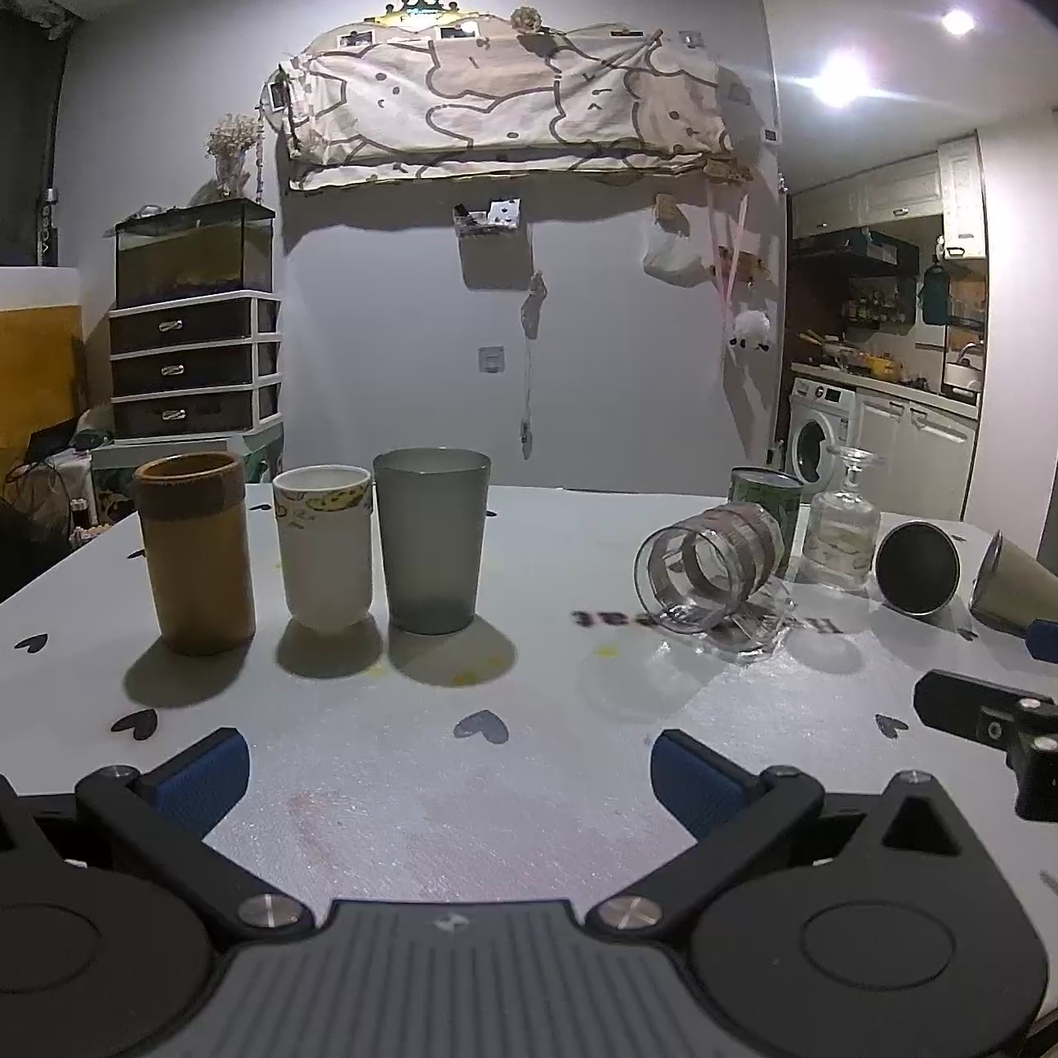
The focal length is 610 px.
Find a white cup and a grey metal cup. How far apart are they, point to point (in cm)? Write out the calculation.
White cup: pixel (321, 502), depth ≈ 35.0 cm
Grey metal cup: pixel (430, 492), depth ≈ 35.1 cm
Difference in the image plane ≈ 6.5 cm
Depth difference = 35.1 - 35.0 = 0.1 cm
Straight-line distance = sqrt(difference in the image plane^2 + depth difference^2) = sqrt(6.5^2 + 0.1^2) = 6.5 cm
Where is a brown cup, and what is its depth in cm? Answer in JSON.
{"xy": [189, 499], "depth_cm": 32.2}
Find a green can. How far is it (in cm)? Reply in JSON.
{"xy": [766, 488], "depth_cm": 47.6}
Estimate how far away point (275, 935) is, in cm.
5.9
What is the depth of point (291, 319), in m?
1.196
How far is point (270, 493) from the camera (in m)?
0.703
